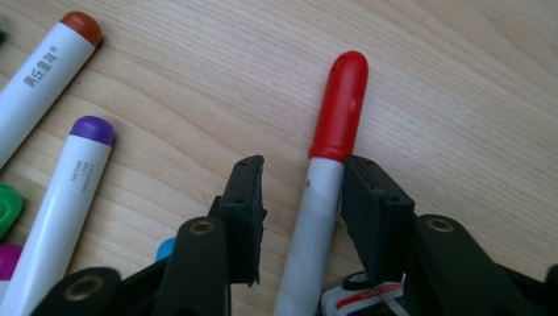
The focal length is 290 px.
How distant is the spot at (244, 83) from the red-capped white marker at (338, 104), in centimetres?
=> 4.3 cm
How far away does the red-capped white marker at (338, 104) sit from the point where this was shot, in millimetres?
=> 113 mm
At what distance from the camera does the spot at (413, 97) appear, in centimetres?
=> 12.6 cm
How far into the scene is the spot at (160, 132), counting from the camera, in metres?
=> 0.122 m
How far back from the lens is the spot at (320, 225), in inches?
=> 4.2 in
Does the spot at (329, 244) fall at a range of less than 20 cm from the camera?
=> yes
